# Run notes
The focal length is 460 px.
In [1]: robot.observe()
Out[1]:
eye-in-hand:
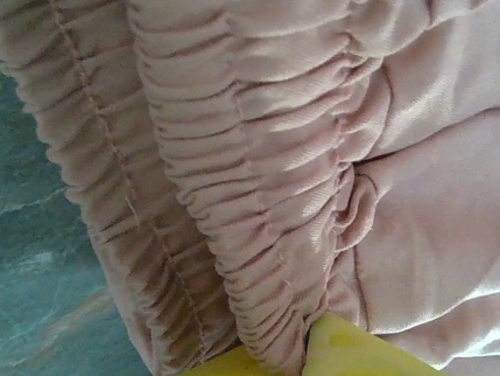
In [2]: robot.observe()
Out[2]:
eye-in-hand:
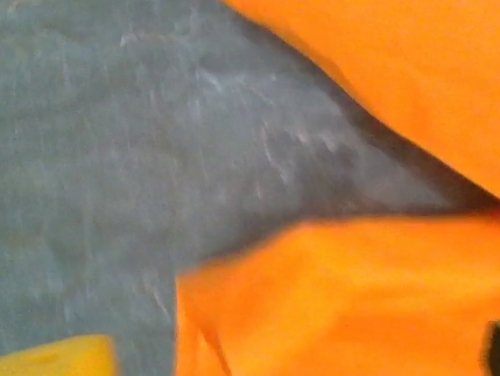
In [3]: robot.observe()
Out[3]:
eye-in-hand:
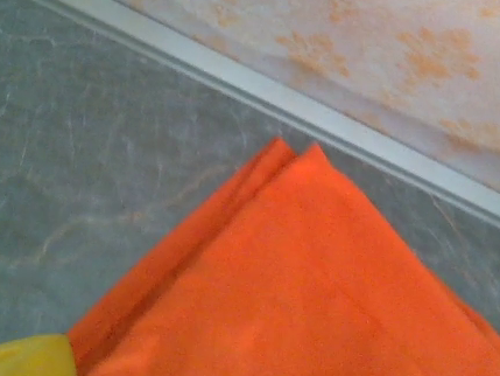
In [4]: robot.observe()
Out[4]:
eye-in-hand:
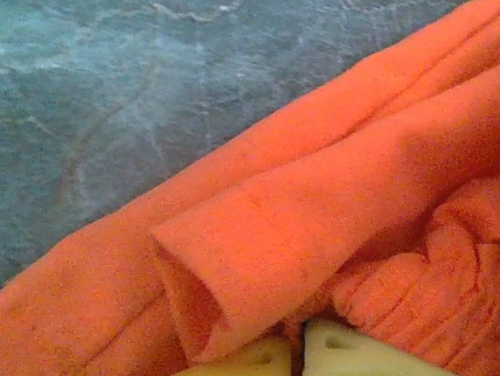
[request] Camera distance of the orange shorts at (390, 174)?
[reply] Somewhere near 8.5 cm.
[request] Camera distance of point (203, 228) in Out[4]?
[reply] About 7.3 cm.
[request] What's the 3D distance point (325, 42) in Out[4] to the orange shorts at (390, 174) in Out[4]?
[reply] Around 3.5 cm.
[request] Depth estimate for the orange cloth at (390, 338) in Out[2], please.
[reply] The depth is 20.1 cm.
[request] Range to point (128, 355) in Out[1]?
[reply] I'd estimate 12.5 cm.
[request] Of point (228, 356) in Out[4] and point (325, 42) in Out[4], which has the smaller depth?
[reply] Point (228, 356) in Out[4] is nearer.
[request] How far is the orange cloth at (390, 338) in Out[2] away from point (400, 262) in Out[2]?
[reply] Roughly 6.5 cm in a straight line.
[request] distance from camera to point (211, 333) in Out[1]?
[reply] 9.9 cm from the camera.
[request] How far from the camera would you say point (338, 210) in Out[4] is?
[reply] Point (338, 210) in Out[4] sits about 8.0 cm away.
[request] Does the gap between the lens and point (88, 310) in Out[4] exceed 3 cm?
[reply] yep
